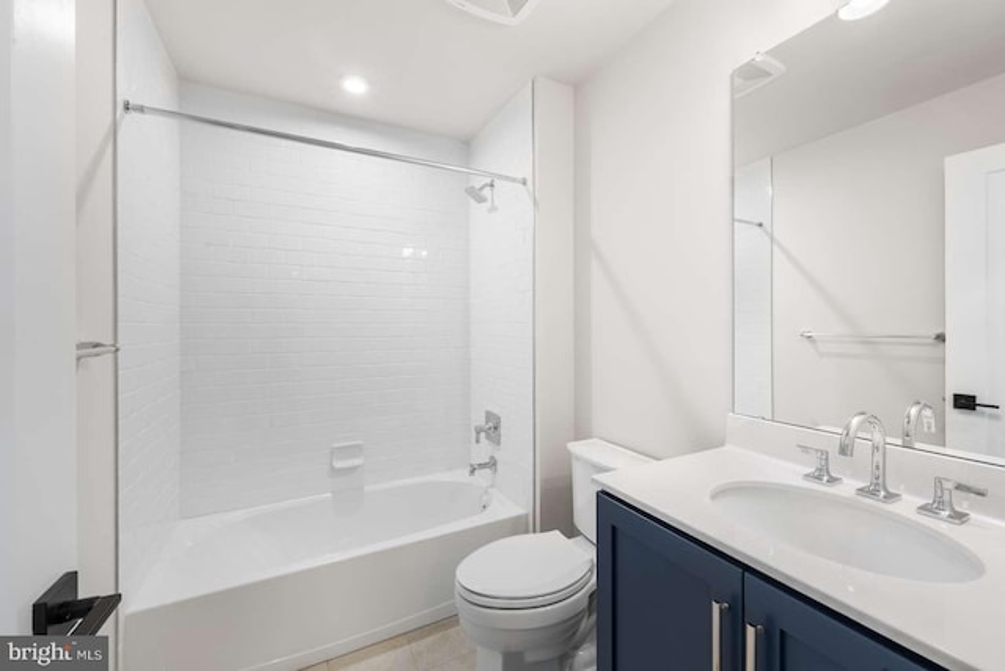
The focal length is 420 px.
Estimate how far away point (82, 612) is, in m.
0.479
